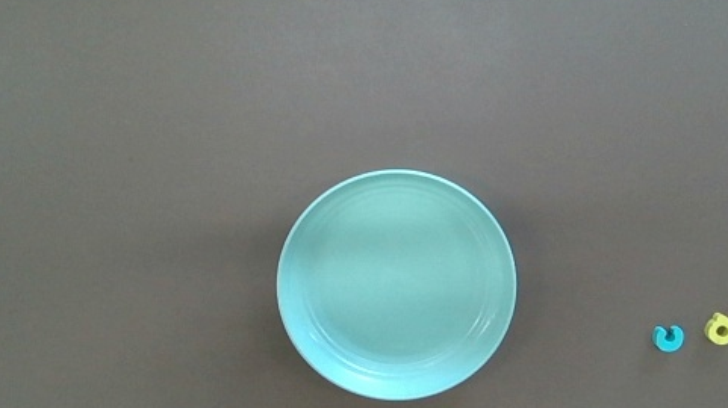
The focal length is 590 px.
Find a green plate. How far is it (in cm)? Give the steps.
Location: (395, 283)
Endpoints: (277, 284), (515, 284)
Apparent size = 515 - 277 = 238 px
Real size ≈ 19.7 cm
Distance from the camera = focal length * real size / apparent size = 590 * 19.7 / 238 = 48.8 cm
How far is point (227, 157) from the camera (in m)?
0.490
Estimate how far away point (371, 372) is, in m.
0.515
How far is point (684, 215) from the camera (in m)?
0.504
